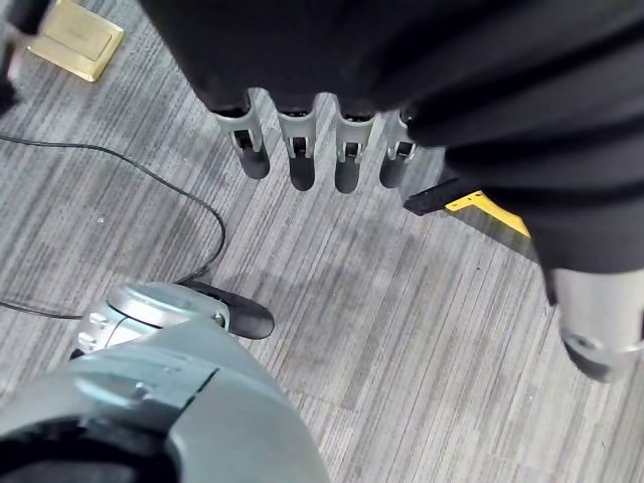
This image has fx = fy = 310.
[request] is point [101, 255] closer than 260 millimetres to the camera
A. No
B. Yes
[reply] A
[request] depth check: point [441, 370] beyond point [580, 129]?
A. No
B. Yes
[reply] B
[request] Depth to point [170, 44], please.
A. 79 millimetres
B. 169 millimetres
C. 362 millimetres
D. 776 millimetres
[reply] A
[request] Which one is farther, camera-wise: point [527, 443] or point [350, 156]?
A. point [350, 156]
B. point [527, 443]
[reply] B
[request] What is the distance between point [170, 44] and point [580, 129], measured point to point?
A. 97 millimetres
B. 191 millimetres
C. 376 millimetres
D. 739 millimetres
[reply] A
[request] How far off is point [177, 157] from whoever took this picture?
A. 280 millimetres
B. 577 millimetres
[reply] B
